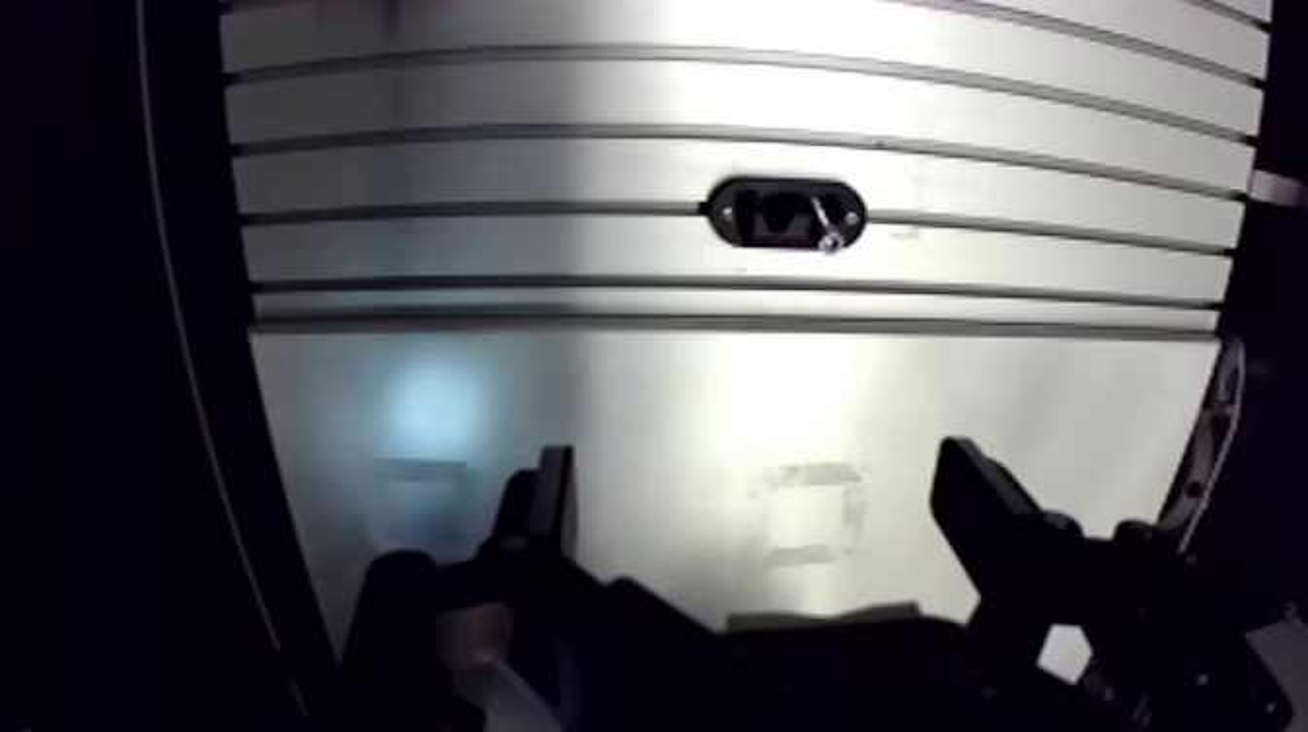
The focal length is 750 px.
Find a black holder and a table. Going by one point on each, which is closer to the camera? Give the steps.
Black holder: at (756, 211), depth ≈ 45.6 cm
Table: at (1090, 400), depth ≈ 52.7 cm
Depths: 45.6 < 52.7
Answer: black holder
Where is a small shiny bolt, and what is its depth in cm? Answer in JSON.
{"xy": [832, 240], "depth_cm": 46.1}
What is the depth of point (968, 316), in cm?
50.5
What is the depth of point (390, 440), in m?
0.53
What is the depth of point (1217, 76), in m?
0.41
